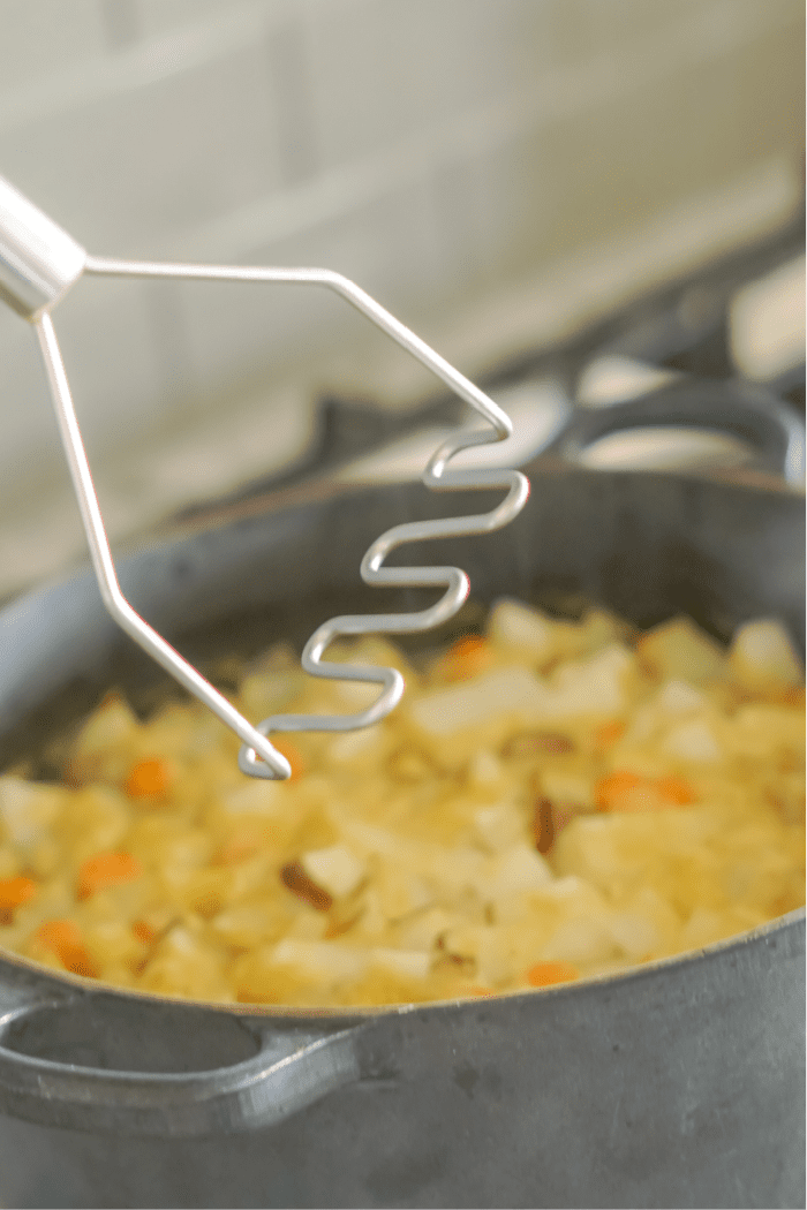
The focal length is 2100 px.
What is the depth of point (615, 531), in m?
0.611
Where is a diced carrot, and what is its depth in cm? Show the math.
Position in the image: (641, 793)
Opposite edges: (594, 793), (693, 792)
Apparent size = √((693 - 594)² + (793 - 792)²) = 99 px
Real size ≈ 2.5 cm
Distance from the camera = focal length × real size / apparent size = 2100 × 2.5 / 99 = 53.0 cm
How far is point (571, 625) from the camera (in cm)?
62.8
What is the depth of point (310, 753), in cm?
57.8
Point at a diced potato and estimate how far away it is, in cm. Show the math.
Position in the image: (321, 959)
Opposite edges: (273, 951), (366, 965)
Apparent size = √((366 - 273)² + (965 - 951)²) = 94 px
Real size ≈ 2.1 cm
Distance from the camera = focal length × real size / apparent size = 2100 × 2.1 / 94 = 46.9 cm
